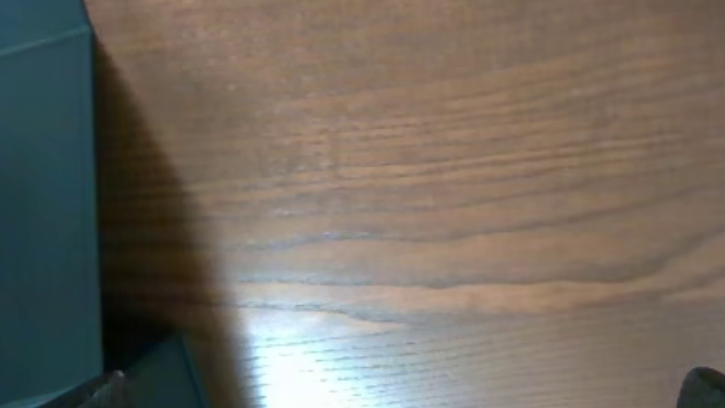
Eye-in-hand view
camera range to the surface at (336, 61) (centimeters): 29.3
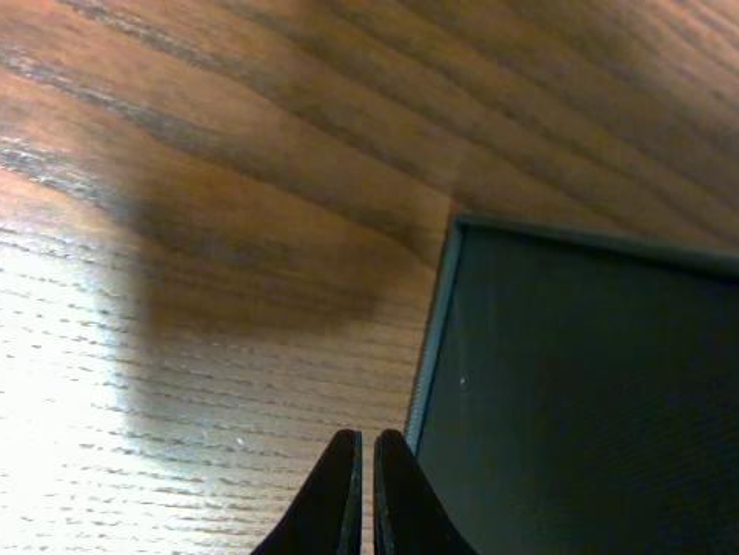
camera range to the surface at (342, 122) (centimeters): 10.9
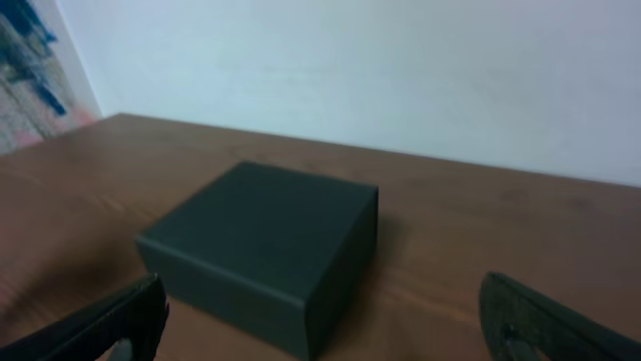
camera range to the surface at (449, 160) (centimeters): 58.2
